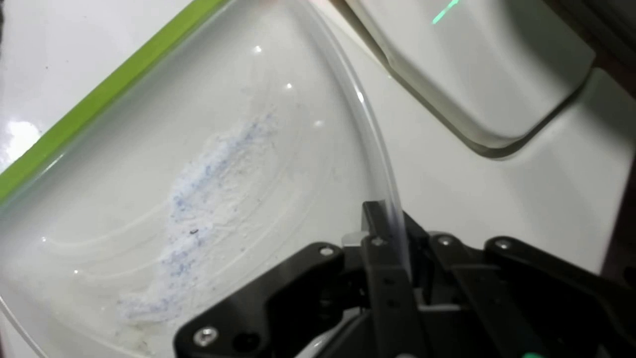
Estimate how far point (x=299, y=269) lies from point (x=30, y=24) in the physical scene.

They're about 0.187 m apart.

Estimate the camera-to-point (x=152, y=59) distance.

Roughly 0.178 m from the viewpoint.

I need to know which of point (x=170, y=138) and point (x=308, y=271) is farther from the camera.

Point (x=170, y=138) lies farther out.

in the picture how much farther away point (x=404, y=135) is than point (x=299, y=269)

Around 0.084 m, I think.

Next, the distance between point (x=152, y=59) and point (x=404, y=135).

Straight line: 0.132 m.

